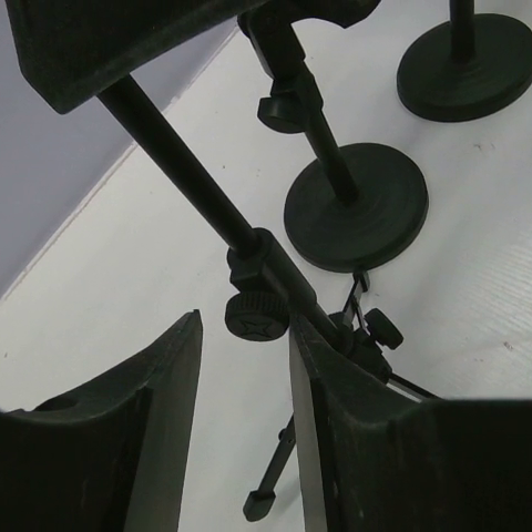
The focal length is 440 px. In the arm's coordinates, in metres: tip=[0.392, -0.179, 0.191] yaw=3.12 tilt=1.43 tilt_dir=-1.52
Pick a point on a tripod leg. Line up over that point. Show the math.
Tripod leg: pixel (258, 503)
Where the gripper would land: (244, 325)
Gap right in the image ≈ -0.064 m, after correcting for the viewing angle (in raw pixels, the point is right of the landing spot)
Gap up in the image ≈ -0.047 m
Image right, in the arm's axes = (cos(yaw), sin(yaw)) = (cos(3.12), sin(3.12)) = (-1.000, 0.022)
Image up, in the arm's axes = (-sin(yaw), cos(yaw)) = (-0.022, -1.000)
Move = gap right × image right + gap up × image up = -0.064 × (-1.000, 0.022) + (-0.047) × (-0.022, -1.000) = (0.065, 0.046) m
Goal = tip + move = (0.392, -0.179) + (0.065, 0.046) = (0.457, -0.133) m
Length of the move = √(0.065² + 0.046²) = 0.080 m
Already lined up (within 0.02 m)? 0.080 ≥ 0.02, so no
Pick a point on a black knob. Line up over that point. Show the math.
Black knob: pixel (256, 315)
Where the gripper would land: (244, 325)
Gap right in the image ≈ 0.007 m
Gap up in the image ≈ 0.000 m
Image right, in the arm's axes = (cos(yaw), sin(yaw)) = (cos(3.12), sin(3.12)) = (-1.000, 0.022)
Image up, in the arm's axes = (-sin(yaw), cos(yaw)) = (-0.022, -1.000)
Move = gap right × image right + gap up × image up = 0.007 × (-1.000, 0.022) + 0.000 × (-0.022, -1.000) = (-0.007, 0.000) m
Goal = tip + move = (0.392, -0.179) + (-0.007, 0.000) = (0.385, -0.179) m
Length of the move = √((-0.007)² + 0.000²) = 0.007 m
Already lined up (within 0.02 m)? 0.007 < 0.02, so yes
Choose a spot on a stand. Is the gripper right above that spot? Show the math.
Stand: pixel (476, 61)
Where the gripper would land: (244, 325)
Gap right in the image ≈ 0.133 m
Gap up in the image ≈ 0.269 m
Image right, in the arm's axes = (cos(yaw), sin(yaw)) = (cos(3.12), sin(3.12)) = (-1.000, 0.022)
Image up, in the arm's axes = (-sin(yaw), cos(yaw)) = (-0.022, -1.000)
Move = gap right × image right + gap up × image up = 0.133 × (-1.000, 0.022) + 0.269 × (-0.022, -1.000) = (-0.139, -0.266) m
Goal = tip + move = (0.392, -0.179) + (-0.139, -0.266) = (0.253, -0.445) m
Length of the move = √((-0.139)² + (-0.266)²) = 0.300 m
Lined up (within 0.02 m)? 0.300 ≥ 0.02, so no
